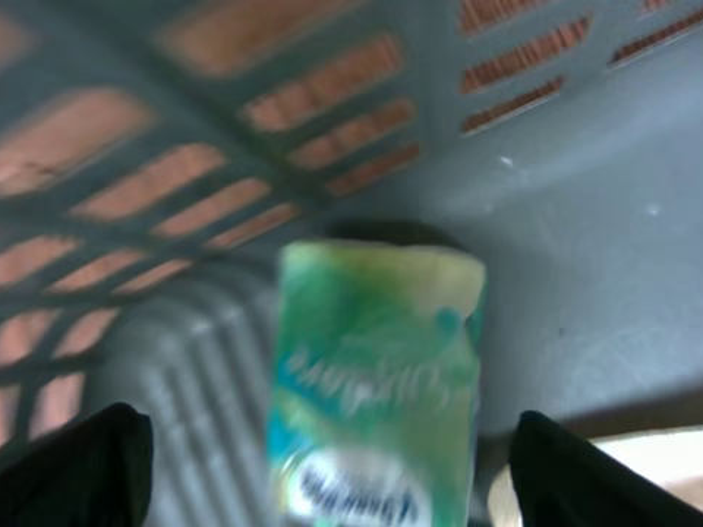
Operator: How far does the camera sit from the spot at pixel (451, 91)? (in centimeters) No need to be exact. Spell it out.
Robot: Ten centimetres.
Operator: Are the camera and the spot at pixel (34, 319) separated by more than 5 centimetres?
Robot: Yes.
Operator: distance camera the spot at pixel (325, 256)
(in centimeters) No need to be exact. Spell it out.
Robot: Twelve centimetres.
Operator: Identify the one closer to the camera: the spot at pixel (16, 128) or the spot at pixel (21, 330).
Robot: The spot at pixel (16, 128).
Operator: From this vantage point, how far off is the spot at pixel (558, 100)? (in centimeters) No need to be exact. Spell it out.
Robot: Thirteen centimetres.
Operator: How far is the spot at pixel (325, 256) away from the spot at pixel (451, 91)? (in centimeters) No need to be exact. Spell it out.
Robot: Five centimetres.
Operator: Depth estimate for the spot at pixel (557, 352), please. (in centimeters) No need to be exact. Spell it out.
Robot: Fourteen centimetres.
